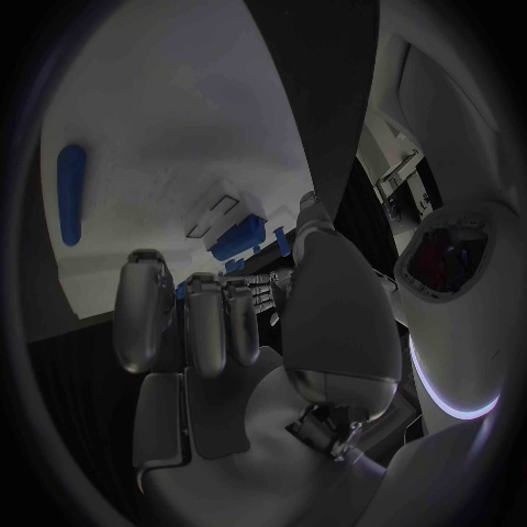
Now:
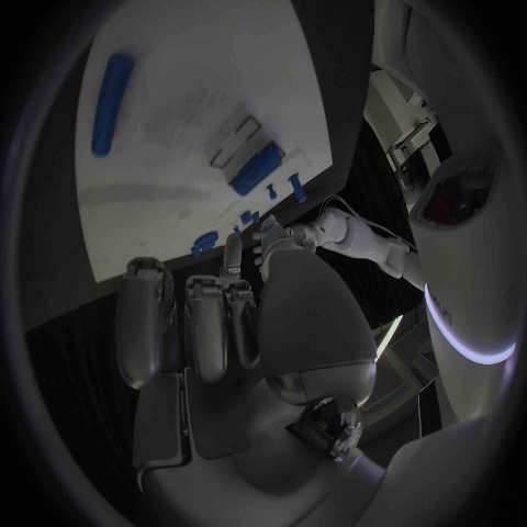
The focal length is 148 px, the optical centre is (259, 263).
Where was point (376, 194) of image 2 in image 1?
[363, 228]
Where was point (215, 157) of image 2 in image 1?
[192, 230]
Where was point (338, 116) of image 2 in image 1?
[325, 173]
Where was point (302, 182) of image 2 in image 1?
[286, 232]
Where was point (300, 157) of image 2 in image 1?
[284, 213]
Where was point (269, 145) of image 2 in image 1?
[248, 217]
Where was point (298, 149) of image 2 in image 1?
[281, 208]
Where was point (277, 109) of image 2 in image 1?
[257, 178]
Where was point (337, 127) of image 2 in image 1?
[324, 183]
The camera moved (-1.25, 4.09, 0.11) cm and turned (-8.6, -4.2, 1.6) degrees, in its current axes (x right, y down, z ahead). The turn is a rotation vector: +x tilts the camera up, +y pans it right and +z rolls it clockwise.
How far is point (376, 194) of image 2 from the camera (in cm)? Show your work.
Match in image 1: (363, 228)
Lens distortion: too large to triangulate
Estimated depth ≈ 95.2 cm
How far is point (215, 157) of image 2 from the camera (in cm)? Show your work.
Match in image 1: (192, 230)
Lens distortion: too large to triangulate
Estimated depth ≈ 12.5 cm
